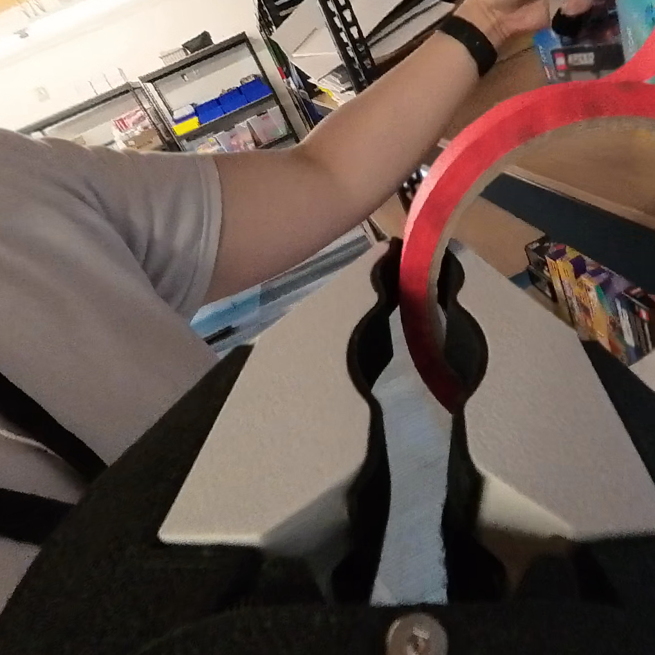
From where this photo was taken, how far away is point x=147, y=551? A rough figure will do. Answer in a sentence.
The camera is separated from point x=147, y=551 by 3 inches.

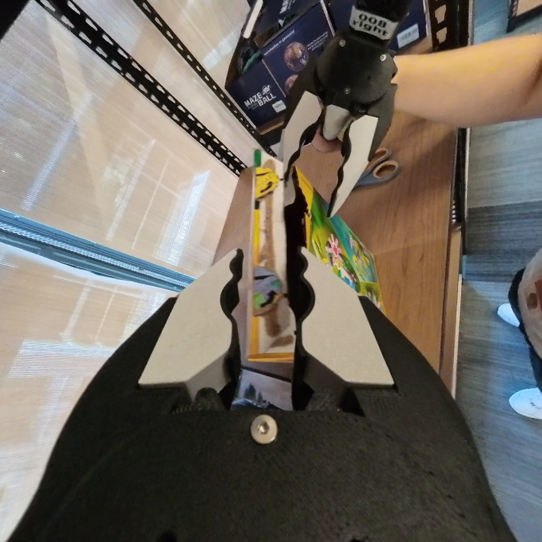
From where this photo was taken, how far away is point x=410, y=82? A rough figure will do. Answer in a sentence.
The camera is separated from point x=410, y=82 by 12 inches.

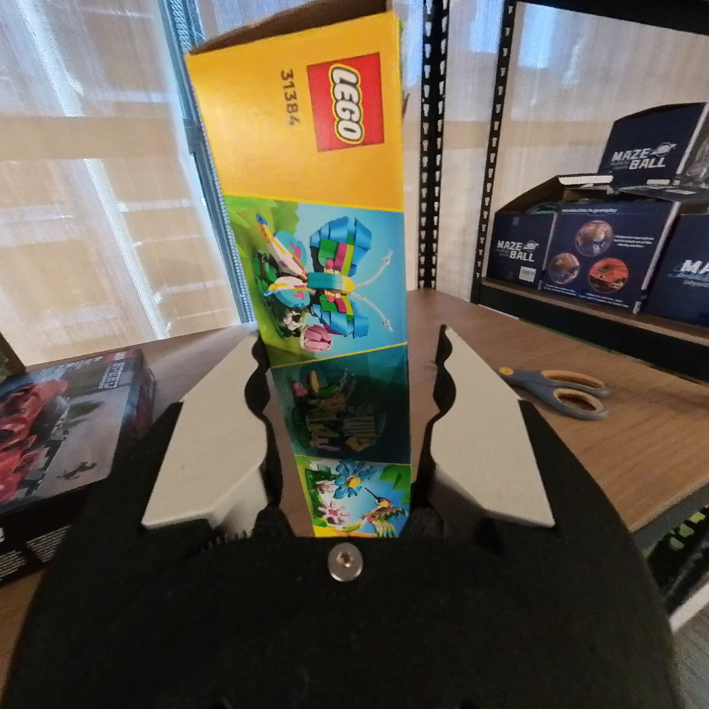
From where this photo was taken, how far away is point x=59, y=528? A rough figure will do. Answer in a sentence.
The camera is separated from point x=59, y=528 by 8 inches.

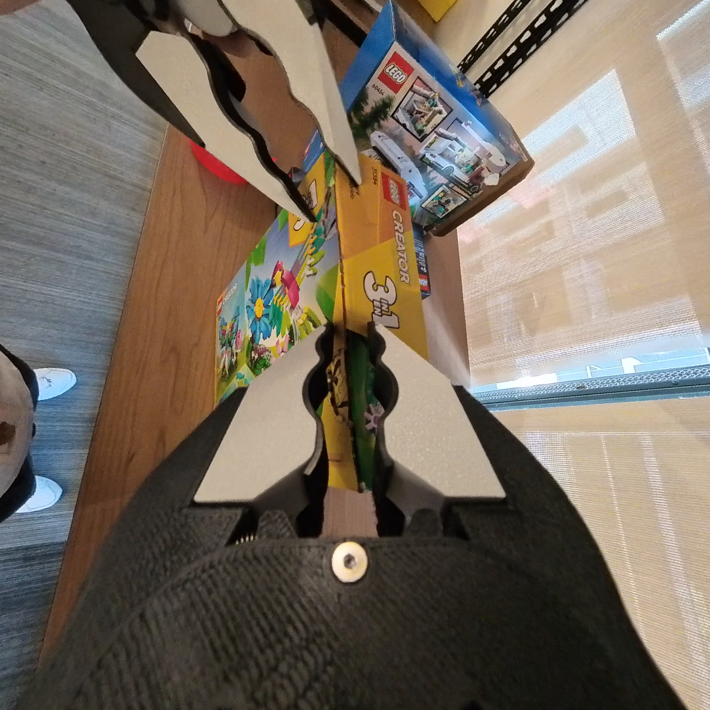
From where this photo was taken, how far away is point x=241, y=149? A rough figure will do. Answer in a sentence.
The camera is separated from point x=241, y=149 by 6 inches.

